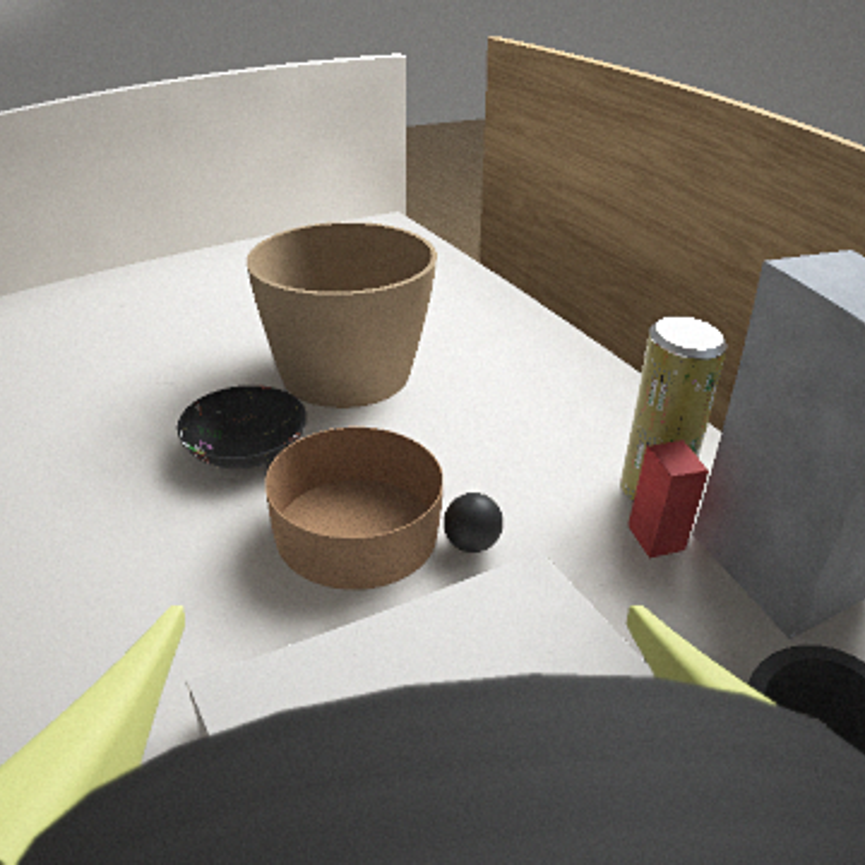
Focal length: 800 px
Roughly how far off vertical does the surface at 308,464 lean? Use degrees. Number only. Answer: 3
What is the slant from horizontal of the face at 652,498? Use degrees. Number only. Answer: 89
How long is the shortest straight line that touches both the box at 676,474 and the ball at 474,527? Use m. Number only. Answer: 0.094
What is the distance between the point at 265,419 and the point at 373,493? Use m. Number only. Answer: 0.125
